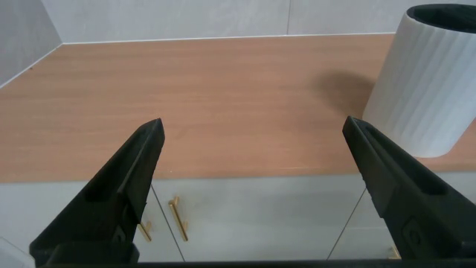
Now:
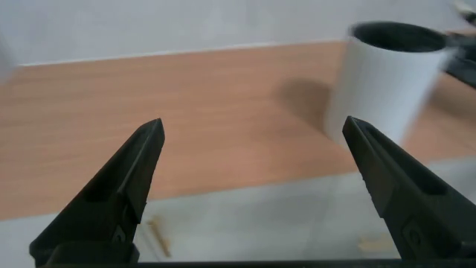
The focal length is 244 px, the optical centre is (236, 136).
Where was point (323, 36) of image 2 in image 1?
[368, 29]
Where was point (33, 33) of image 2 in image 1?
[79, 12]
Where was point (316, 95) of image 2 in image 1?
[356, 88]
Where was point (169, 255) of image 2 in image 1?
[186, 239]
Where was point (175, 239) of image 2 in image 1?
[193, 223]
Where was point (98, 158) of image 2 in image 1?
[126, 133]
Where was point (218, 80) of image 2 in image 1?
[251, 67]
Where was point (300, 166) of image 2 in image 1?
[332, 160]
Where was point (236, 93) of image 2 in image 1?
[268, 80]
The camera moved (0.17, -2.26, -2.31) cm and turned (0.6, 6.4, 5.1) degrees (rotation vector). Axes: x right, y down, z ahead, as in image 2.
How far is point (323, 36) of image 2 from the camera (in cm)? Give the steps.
Match in image 1: (368, 29)
Lens distortion: small
With the camera's turn undone = (368, 29) rotated by (-0.6, -6.4, -5.1) degrees = (325, 28)
Parallax in y = 28 − 36 = -8 px, too small to triangulate
Estimated depth ≈ 87.3 cm
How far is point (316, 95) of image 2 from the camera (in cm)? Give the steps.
Match in image 1: (356, 88)
Lens distortion: small
With the camera's turn undone = (356, 88) rotated by (-0.6, -6.4, -5.1) degrees = (319, 84)
Parallax in y = 84 − 95 = -11 px
Pixels from centre = 84 − 136 = -52 px
Depth = (focal length × move down − pixels from centre × move ahead) / parallax = (244 × (-2.26) − (-52) × (-2.31)) / (-11) = (-551.44 − 120.12) / (-11) = -671.56 / (-11) = 61.1 cm
